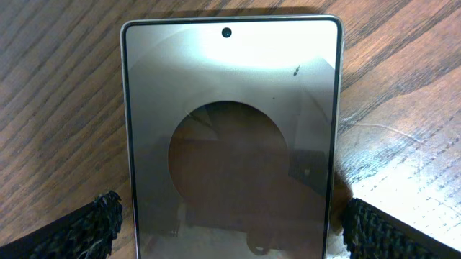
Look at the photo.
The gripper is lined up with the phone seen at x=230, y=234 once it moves 0.0 cm to the right and 0.7 cm down.
